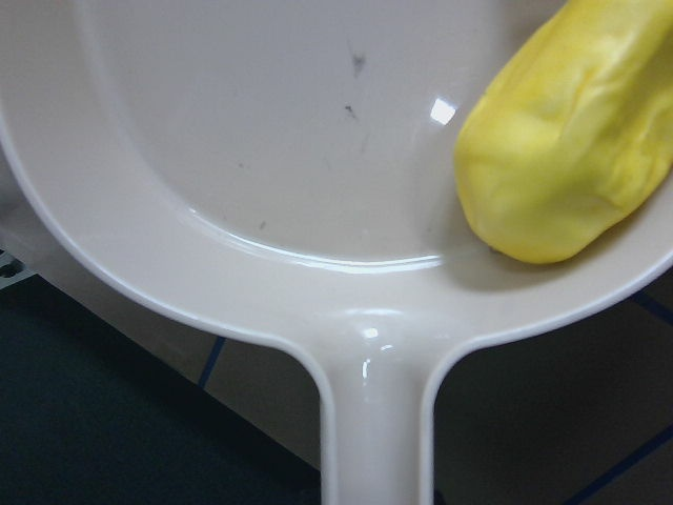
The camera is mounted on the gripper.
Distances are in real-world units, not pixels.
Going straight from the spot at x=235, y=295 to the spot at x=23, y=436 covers 61 cm.
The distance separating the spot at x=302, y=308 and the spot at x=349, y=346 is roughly 2 cm.
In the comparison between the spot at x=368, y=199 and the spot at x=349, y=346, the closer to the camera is the spot at x=349, y=346.
